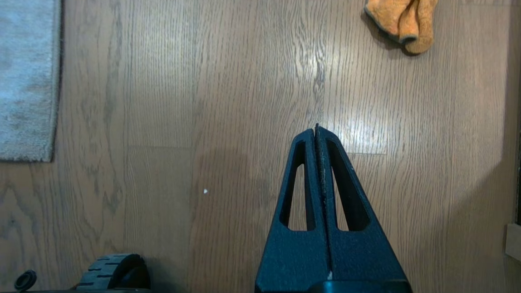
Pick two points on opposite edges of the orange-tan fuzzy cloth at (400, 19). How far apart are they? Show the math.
Actual size: about 10.3 cm
Endpoints: (373, 19), (432, 19)
Size in the image = 432 - 373 = 59 px
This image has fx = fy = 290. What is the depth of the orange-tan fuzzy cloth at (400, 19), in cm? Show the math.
Distance from the camera = focal length * actual size / size in the image = 290 * 10.3 / 59 = 50.6 cm
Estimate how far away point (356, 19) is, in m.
0.562
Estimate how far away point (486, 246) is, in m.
0.544
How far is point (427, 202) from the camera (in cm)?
54.9
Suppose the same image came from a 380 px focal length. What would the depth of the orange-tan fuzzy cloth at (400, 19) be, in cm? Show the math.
Distance from the camera = focal length * actual size / size in the image = 380 * 10.3 / 59 = 66.3 cm
